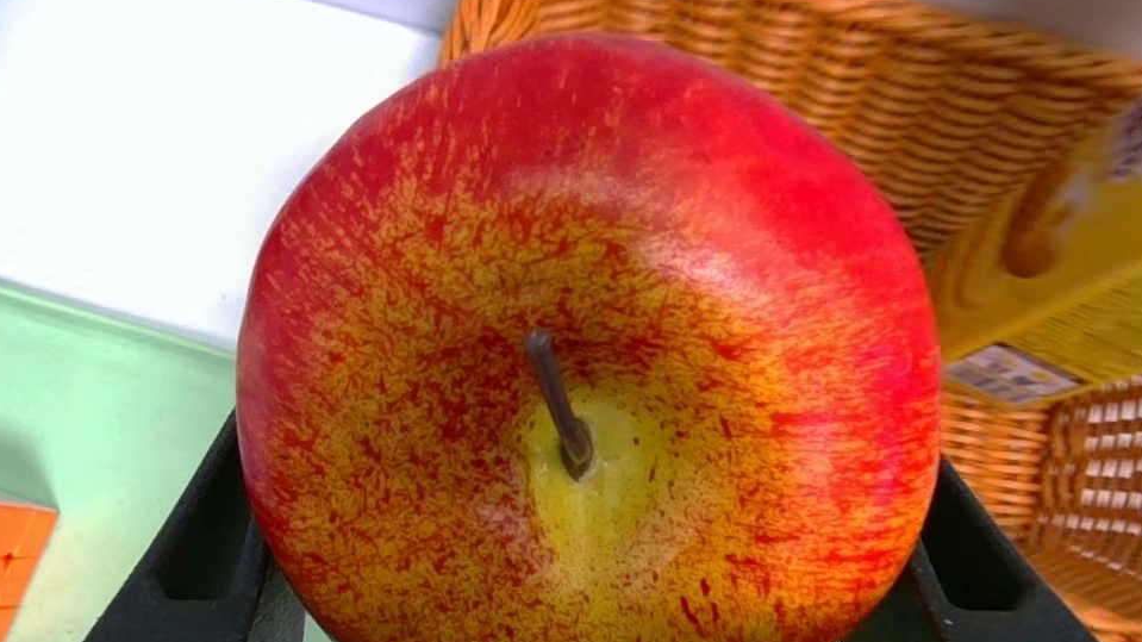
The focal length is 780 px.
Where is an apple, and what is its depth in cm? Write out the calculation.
Location: (591, 382)
Endpoints: (237, 388), (937, 388)
Apparent size = 937 - 237 = 700 px
Physical size ≈ 6.6 cm
Distance = focal length · physical size / apparent size = 780 · 6.6 / 700 = 7.4 cm
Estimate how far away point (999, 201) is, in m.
0.27
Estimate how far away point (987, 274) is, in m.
0.25
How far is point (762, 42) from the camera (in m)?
0.27
